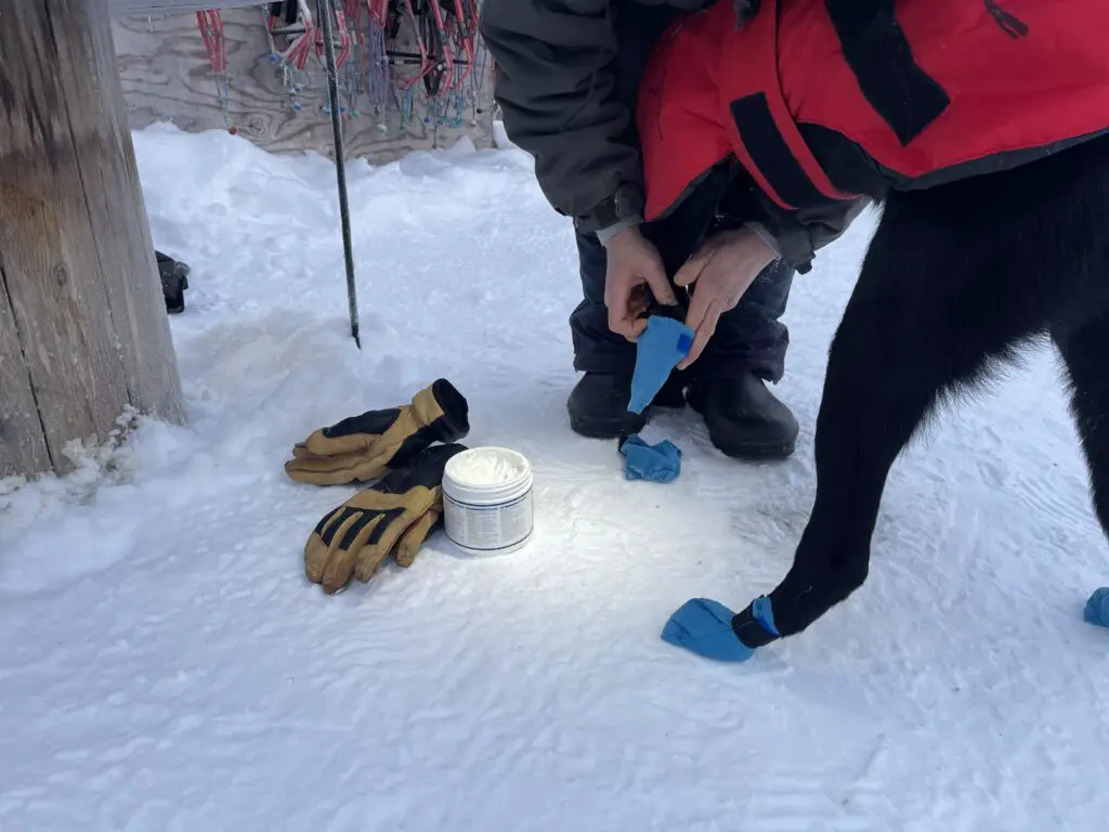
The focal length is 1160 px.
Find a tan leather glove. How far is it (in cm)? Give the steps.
Location: (380, 438)
Opposite edges: (285, 471), (467, 405)
Size in pixels = sqrt((467 - 285)^2 + (471 - 405)^2) = 194 px
Physical size: about 23.5 cm
Distance from the camera = focal length * physical size / size in pixels = 1160 * 23.5 / 194 = 140.5 cm
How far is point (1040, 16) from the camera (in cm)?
86.4
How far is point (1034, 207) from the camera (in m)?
0.918
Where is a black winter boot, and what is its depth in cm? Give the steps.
Location: (745, 417)
Opposite edges: (692, 384), (795, 447)
Size in pixels = sqrt((795 - 692)^2 + (447 - 384)^2) = 121 px
Physical size: about 15.7 cm
Distance from the camera = focal length * physical size / size in pixels = 1160 * 15.7 / 121 = 150.5 cm
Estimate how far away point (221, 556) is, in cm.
128.3
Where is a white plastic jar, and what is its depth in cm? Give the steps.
Location: (488, 501)
Opposite edges: (485, 447), (492, 554)
Size in pixels = sqrt((492 - 485)^2 + (554 - 447)^2) = 107 px
Physical size: about 12.0 cm
Distance from the camera = focal length * physical size / size in pixels = 1160 * 12.0 / 107 = 130.1 cm
